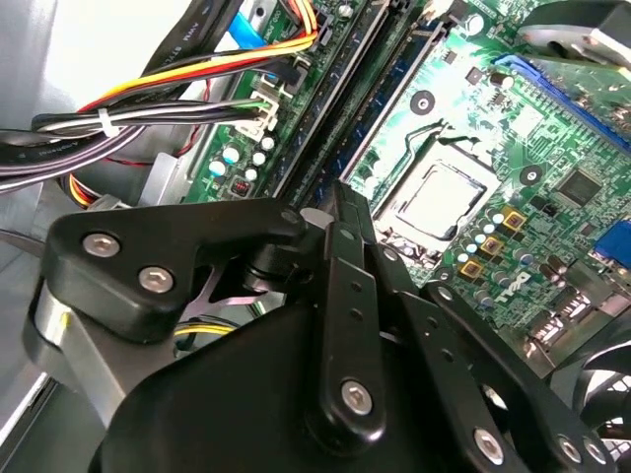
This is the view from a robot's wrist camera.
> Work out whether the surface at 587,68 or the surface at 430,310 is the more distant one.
the surface at 587,68
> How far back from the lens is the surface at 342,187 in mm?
166 mm
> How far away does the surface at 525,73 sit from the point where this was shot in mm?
170 mm
